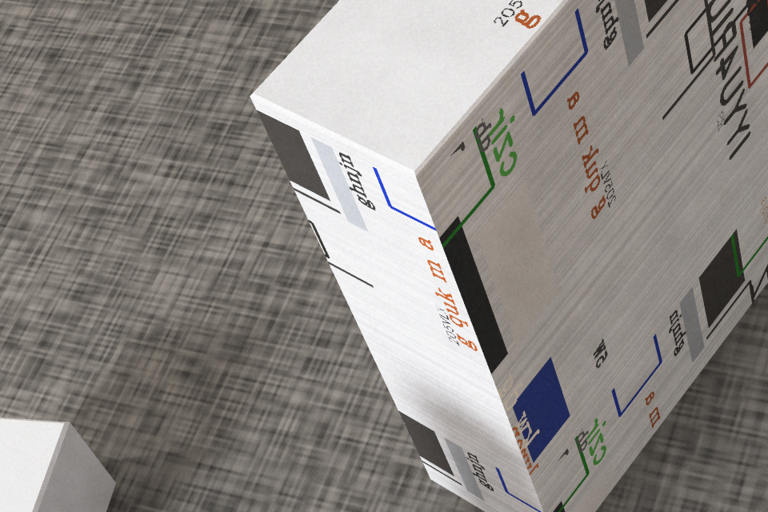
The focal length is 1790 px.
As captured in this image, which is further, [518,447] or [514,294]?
[518,447]

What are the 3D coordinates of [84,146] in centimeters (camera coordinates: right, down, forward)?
(-13.2, -4.9, 78.7)

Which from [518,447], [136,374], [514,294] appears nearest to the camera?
[514,294]

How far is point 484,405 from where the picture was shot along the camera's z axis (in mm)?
543

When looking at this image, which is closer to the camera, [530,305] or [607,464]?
[530,305]

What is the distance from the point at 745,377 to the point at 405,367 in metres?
0.14

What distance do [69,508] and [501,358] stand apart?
20.1cm

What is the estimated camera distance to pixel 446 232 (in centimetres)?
46.8

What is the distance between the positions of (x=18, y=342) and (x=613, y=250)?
0.29m

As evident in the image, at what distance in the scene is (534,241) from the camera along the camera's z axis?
507 millimetres

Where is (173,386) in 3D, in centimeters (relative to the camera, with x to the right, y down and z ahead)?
(-8.2, 5.1, 69.7)

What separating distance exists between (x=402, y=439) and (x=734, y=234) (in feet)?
0.47

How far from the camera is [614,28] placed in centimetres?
49.3

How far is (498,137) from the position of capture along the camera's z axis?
0.47 meters

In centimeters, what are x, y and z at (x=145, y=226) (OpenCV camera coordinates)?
(-10.0, -1.2, 75.0)

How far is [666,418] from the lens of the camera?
63.3cm

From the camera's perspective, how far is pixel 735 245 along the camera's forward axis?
0.62 meters

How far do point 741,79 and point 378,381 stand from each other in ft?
0.62

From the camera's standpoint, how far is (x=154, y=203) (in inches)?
29.78

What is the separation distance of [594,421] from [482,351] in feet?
0.30

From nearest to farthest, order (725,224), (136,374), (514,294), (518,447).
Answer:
(514,294)
(518,447)
(725,224)
(136,374)

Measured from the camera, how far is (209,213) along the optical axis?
74.5 cm

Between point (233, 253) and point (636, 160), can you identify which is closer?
point (636, 160)
